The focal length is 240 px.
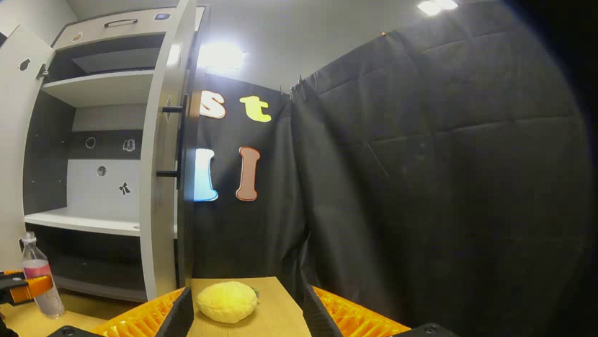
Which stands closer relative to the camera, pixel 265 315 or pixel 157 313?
pixel 157 313

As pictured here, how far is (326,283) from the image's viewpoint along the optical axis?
3.277 feet

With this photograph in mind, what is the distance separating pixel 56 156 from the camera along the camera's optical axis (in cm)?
49.1

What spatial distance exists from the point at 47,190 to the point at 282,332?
3.197 feet

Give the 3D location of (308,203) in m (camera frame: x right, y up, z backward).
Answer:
(0.051, -0.208, -1.204)

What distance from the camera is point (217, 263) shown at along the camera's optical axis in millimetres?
961

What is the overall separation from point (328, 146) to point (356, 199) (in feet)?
1.142

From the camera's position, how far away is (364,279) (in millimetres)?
867

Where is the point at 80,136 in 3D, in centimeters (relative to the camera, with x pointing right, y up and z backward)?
(-81.4, 17.7, -58.0)

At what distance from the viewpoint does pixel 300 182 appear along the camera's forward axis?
128.6cm

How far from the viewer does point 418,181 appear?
0.780 meters

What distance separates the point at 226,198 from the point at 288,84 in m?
1.094

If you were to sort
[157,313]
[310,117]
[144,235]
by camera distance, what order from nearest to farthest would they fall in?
[157,313] → [144,235] → [310,117]

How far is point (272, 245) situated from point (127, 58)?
1.182 m

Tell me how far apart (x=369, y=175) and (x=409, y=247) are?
37.6 centimetres

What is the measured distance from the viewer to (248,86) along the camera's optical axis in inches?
52.20

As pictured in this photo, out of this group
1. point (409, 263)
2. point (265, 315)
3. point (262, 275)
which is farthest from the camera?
point (262, 275)

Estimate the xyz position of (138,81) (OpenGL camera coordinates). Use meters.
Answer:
(-0.460, 0.324, -0.532)

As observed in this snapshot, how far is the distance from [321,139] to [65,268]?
1.320 meters

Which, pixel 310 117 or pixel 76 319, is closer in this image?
pixel 76 319

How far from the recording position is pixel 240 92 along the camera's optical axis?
4.146 feet

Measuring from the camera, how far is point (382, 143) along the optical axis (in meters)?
0.927

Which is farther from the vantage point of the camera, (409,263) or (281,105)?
(281,105)
